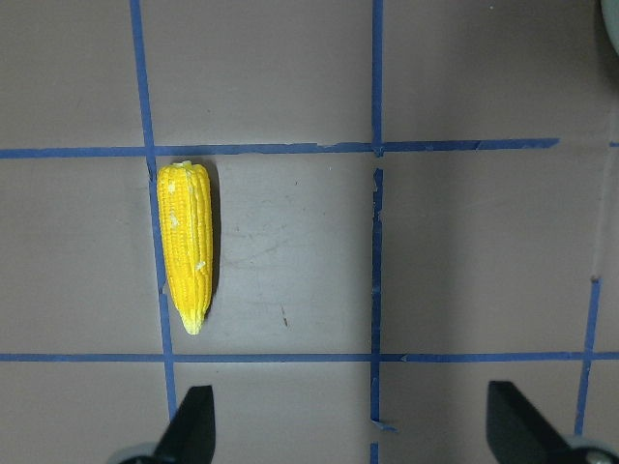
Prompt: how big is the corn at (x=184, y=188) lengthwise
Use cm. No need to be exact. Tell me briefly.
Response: From one end to the other, the corn at (x=184, y=188) is roughly 18 cm.

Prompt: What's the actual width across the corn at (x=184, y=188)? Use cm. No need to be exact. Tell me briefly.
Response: The breadth of the corn at (x=184, y=188) is about 5 cm.

